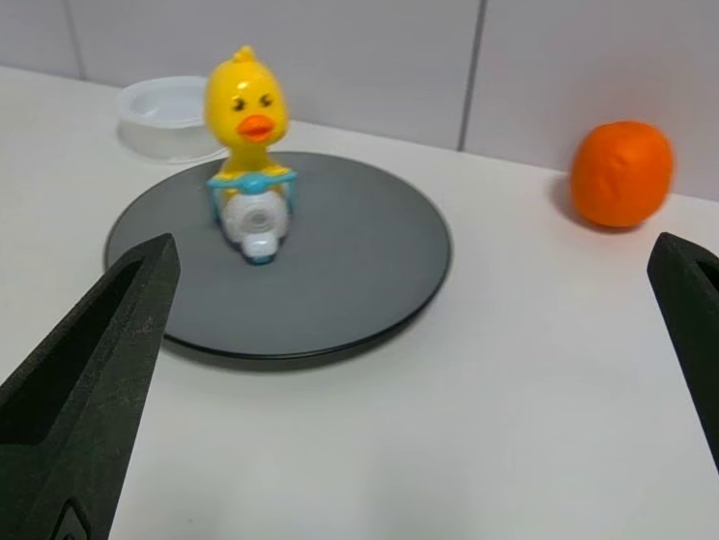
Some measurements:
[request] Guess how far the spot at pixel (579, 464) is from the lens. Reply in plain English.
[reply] In this image, the depth of the spot at pixel (579, 464) is roughly 319 mm.
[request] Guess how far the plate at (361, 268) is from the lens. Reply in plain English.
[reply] In camera coordinates, the plate at (361, 268) has a depth of 428 mm.
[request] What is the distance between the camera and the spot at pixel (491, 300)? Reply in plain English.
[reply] The distance between the camera and the spot at pixel (491, 300) comes out to 429 mm.
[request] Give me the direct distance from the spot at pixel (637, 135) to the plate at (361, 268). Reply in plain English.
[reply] Taking depth into account, the spot at pixel (637, 135) and the plate at (361, 268) are 221 mm apart.
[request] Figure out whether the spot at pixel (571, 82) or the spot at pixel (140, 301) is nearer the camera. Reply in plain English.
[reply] Of the spot at pixel (140, 301) and the spot at pixel (571, 82), the lower depth value goes to the spot at pixel (140, 301).
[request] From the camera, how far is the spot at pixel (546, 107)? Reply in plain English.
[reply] The z-distance from the camera to the spot at pixel (546, 107) is 537 mm.
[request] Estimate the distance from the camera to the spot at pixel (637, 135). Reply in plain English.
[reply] The spot at pixel (637, 135) lies at roughly 453 mm from the camera.
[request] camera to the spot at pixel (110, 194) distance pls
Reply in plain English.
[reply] The estimated depth of the spot at pixel (110, 194) from the camera is 517 mm.
